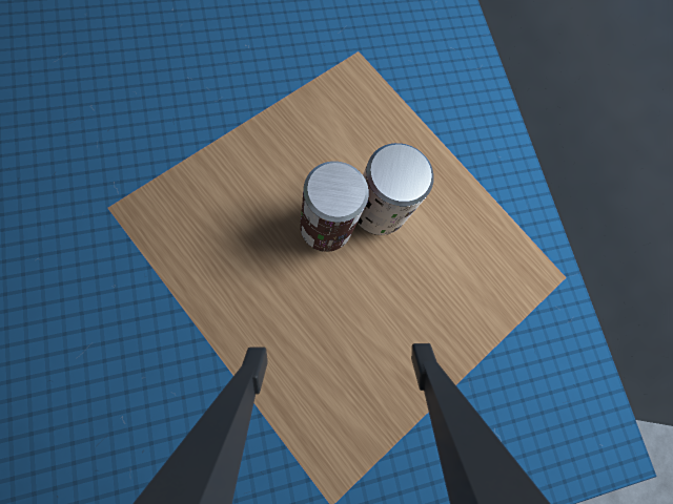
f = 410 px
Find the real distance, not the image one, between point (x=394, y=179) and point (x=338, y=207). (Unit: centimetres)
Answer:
about 7.4 cm
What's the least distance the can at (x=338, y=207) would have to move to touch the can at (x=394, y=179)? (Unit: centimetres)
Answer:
about 0.6 cm
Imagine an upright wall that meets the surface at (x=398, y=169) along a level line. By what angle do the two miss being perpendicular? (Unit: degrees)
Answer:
about 0 degrees
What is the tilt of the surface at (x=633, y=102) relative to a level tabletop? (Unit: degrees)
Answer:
about 90 degrees
